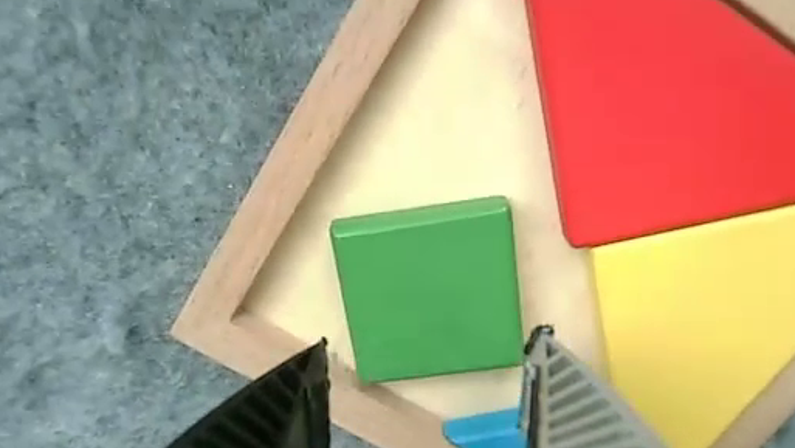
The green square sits 0.138 metres from the camera.
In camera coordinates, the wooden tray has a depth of 0.135 metres.
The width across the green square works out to 0.035 metres.
